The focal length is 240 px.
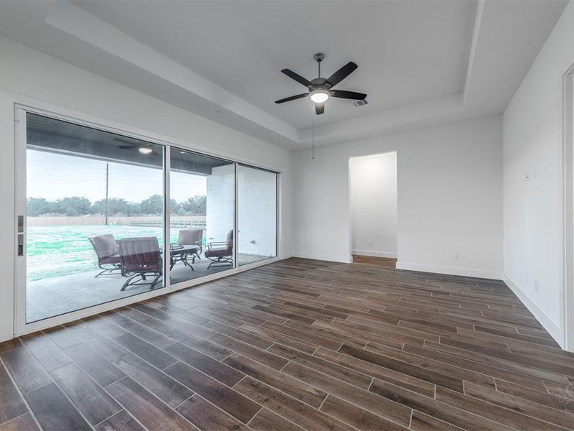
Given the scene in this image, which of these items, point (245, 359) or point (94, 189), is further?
point (94, 189)

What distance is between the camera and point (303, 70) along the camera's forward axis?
11.3 feet

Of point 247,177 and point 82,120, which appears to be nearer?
point 82,120

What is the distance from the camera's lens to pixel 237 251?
507 cm

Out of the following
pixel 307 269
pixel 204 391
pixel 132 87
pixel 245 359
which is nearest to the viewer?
pixel 204 391

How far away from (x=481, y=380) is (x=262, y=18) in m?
3.70

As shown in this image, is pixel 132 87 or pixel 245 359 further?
pixel 132 87

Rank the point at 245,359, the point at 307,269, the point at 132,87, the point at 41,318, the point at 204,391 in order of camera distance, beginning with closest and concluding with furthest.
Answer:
the point at 204,391 → the point at 245,359 → the point at 41,318 → the point at 132,87 → the point at 307,269

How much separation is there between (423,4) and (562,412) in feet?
11.0

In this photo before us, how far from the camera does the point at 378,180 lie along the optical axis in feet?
23.1

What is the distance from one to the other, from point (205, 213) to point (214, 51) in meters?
2.49

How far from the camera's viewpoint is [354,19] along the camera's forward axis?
254 centimetres

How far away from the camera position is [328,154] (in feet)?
20.3

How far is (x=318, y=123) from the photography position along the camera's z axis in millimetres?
5501

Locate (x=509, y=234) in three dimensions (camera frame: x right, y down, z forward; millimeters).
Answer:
(3539, 300, 3834)

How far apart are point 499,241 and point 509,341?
274 centimetres

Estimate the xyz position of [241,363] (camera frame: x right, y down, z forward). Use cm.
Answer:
(-37, 119, 198)

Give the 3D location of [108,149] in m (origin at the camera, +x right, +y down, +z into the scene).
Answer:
(-2.31, -0.86, 3.20)

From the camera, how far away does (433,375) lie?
1.80 metres

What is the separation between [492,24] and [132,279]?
5068 millimetres

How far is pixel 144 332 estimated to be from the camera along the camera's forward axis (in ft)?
8.25

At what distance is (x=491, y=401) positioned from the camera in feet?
5.05

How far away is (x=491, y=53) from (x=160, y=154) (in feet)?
14.4
